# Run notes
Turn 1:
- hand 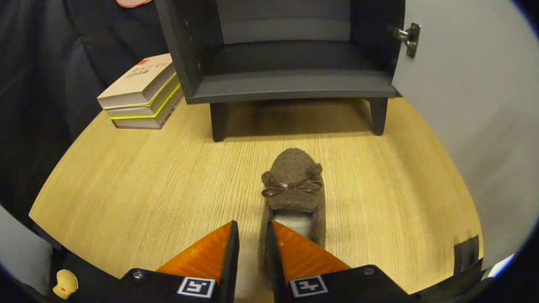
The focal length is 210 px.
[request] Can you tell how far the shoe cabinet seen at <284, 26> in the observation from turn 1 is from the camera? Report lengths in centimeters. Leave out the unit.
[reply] 43.8
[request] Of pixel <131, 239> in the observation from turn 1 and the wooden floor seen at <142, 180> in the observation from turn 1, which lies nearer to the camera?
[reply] pixel <131, 239> in the observation from turn 1
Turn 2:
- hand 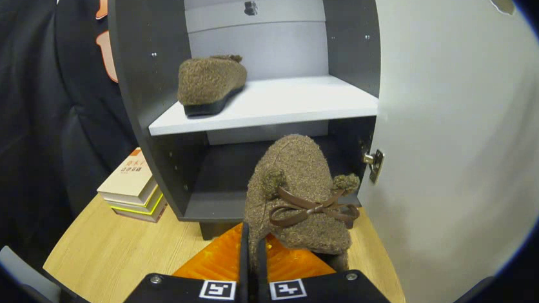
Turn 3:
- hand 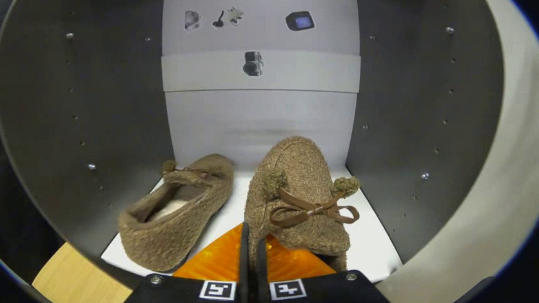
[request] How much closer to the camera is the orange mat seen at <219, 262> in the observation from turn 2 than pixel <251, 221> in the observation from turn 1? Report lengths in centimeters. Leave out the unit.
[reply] 18.3
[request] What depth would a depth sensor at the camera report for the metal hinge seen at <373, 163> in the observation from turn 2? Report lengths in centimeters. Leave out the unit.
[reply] 28.0
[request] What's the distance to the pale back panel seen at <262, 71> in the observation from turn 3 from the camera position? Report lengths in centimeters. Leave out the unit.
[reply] 30.7
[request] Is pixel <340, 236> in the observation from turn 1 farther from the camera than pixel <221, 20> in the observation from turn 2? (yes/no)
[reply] No.
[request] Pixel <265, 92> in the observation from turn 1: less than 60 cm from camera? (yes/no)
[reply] Yes.
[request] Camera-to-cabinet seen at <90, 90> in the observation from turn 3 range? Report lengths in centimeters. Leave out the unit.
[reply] 15.0
